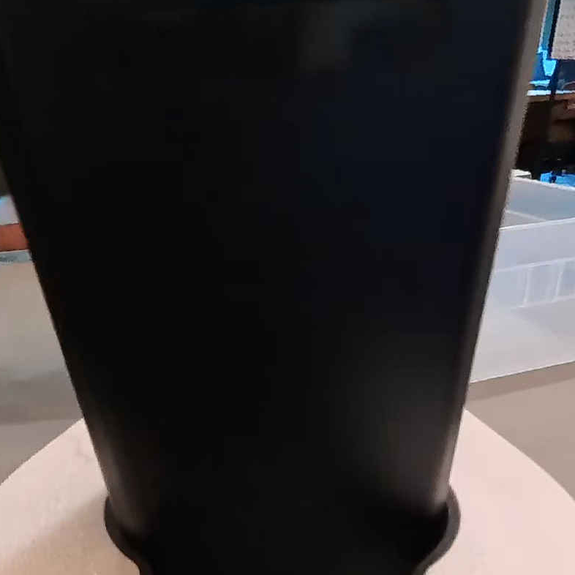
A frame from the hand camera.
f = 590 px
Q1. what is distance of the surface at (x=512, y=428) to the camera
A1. Approximately 33.4 centimetres

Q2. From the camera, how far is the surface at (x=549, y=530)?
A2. Approximately 8.4 centimetres

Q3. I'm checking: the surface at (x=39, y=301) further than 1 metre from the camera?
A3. No

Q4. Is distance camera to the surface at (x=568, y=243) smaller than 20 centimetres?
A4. No

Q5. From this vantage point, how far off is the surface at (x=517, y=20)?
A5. Approximately 5.7 centimetres

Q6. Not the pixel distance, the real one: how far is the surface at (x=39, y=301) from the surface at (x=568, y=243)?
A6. Approximately 47.5 centimetres

